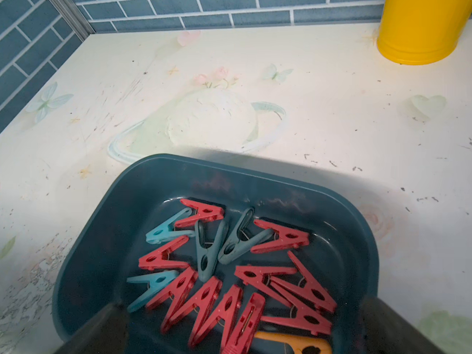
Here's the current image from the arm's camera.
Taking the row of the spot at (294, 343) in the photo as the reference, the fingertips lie above it.
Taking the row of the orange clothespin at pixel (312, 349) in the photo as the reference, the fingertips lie above it.
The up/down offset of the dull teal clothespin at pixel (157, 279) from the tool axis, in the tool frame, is 117mm down.
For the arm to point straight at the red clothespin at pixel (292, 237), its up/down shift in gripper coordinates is 77mm down.
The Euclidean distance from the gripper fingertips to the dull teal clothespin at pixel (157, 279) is 183mm.
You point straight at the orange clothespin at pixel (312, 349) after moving 58mm to the right and 114mm down.
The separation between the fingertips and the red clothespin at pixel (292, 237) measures 159mm.
